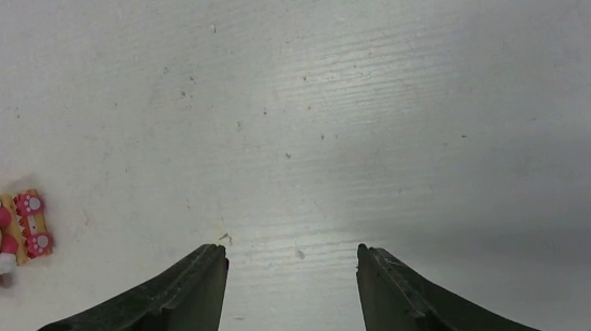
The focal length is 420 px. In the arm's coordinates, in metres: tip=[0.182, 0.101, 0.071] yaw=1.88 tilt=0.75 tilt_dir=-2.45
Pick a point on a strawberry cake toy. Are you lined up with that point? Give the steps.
Strawberry cake toy: at (0, 231)
Spot straight below the gripper: (333, 191)
Gap right in the picture ≈ -0.204 m
Gap up in the picture ≈ -0.035 m
Picture right, in the arm's axes = (cos(yaw), sin(yaw)) = (cos(1.88), sin(1.88)) = (-0.304, 0.953)
Picture up, in the arm's axes = (-sin(yaw), cos(yaw)) = (-0.953, -0.304)
Move = gap right × picture right + gap up × picture up = -0.204 × (-0.304, 0.953) + (-0.035) × (-0.953, -0.304) = (0.095, -0.184) m
Target = tip + move = (0.182, 0.101) + (0.095, -0.184) = (0.277, -0.083) m
Distance to move = √(0.095² + (-0.184)²) = 0.207 m
Lined up (within 0.02 m)? 0.207 ≥ 0.02, so no
